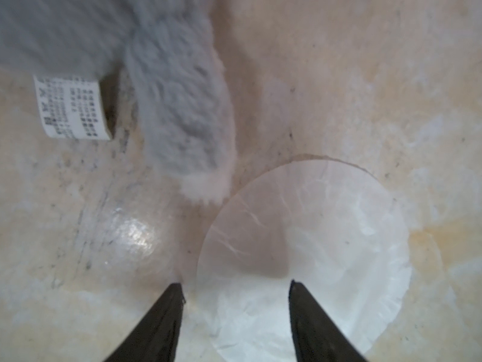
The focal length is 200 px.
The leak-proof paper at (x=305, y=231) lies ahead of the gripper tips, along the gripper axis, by 0.7 inches.
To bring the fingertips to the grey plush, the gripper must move 0.6 inches left, 3.1 inches up and 0.2 inches back.
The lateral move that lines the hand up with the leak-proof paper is 1.4 inches right.
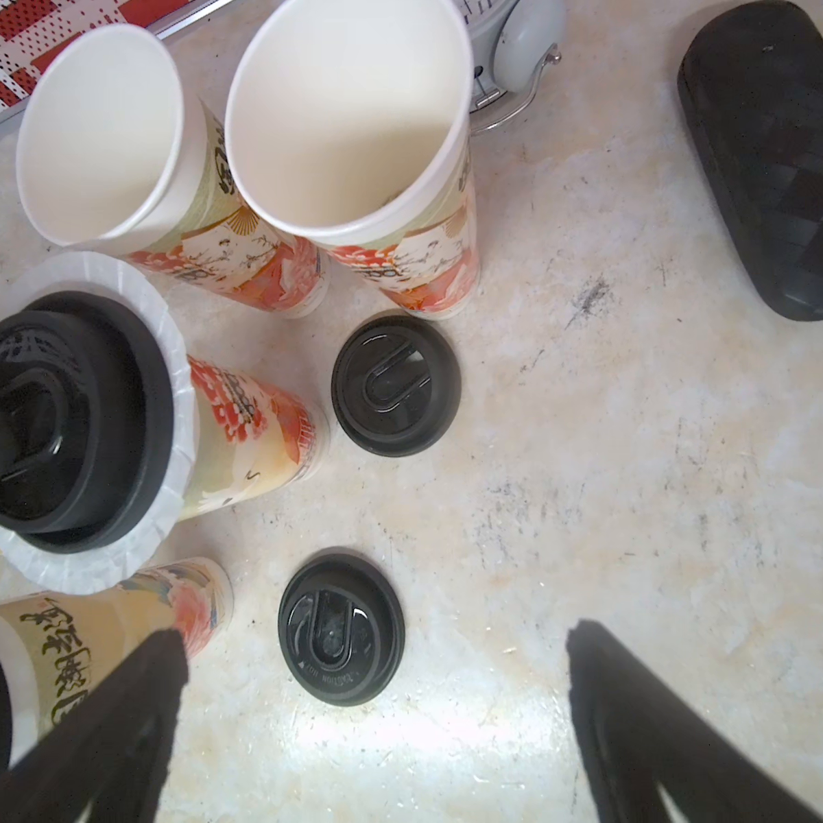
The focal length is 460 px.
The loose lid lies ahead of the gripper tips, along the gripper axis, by 5.7 inches.
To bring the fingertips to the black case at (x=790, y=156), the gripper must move 8.0 inches right, 3.5 inches up and 7.5 inches forward.
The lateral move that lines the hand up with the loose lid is 0.8 inches left.
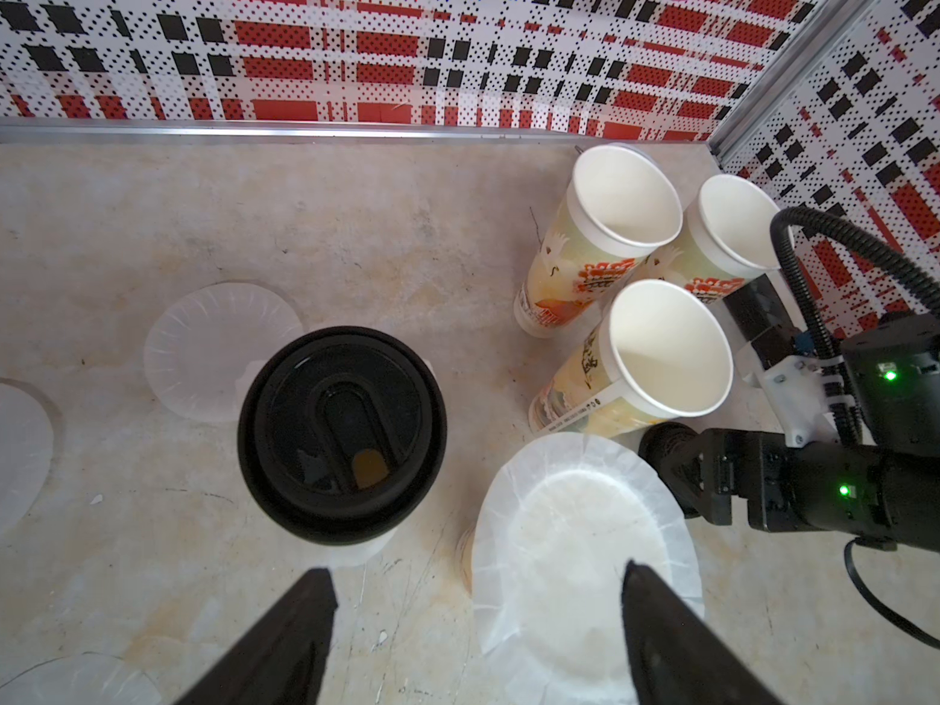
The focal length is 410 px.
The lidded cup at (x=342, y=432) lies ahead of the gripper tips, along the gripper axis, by 3.0 inches.
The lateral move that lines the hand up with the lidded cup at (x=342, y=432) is 2.2 inches left.
